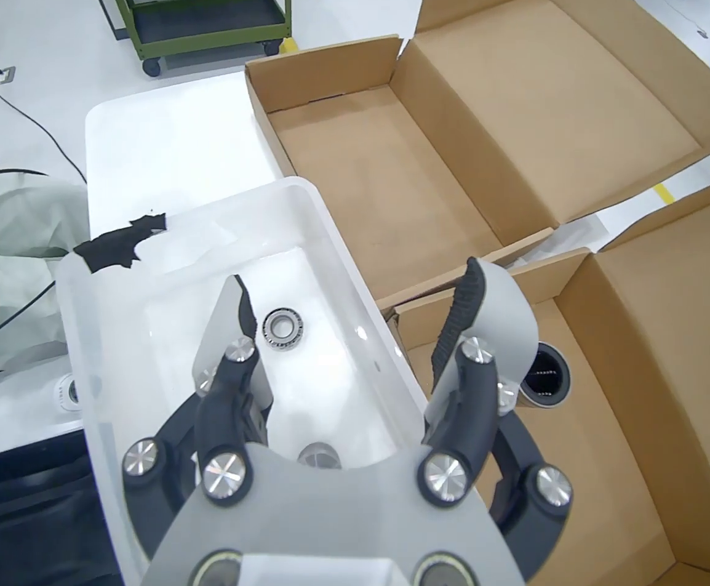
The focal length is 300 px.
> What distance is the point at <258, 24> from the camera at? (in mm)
1099
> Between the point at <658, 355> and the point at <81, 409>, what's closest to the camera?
point at <81, 409>
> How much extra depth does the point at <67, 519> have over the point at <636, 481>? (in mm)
179
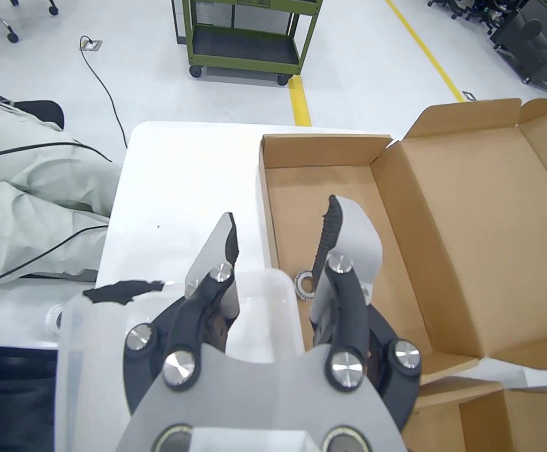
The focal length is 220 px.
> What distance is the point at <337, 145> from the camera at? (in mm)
335
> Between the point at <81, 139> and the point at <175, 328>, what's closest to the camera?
point at <175, 328>
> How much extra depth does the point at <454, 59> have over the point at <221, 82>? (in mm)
535
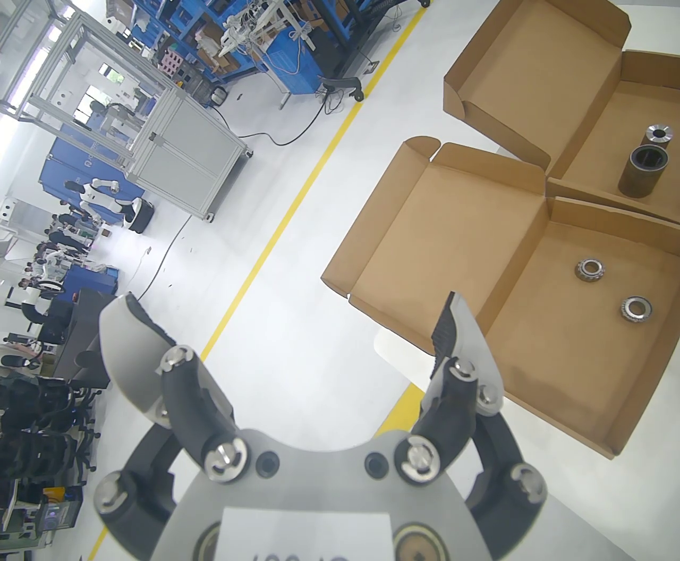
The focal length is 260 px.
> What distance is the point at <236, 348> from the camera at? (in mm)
1694
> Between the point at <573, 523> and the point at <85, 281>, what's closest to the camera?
point at <573, 523>
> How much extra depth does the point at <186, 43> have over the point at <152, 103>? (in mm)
841
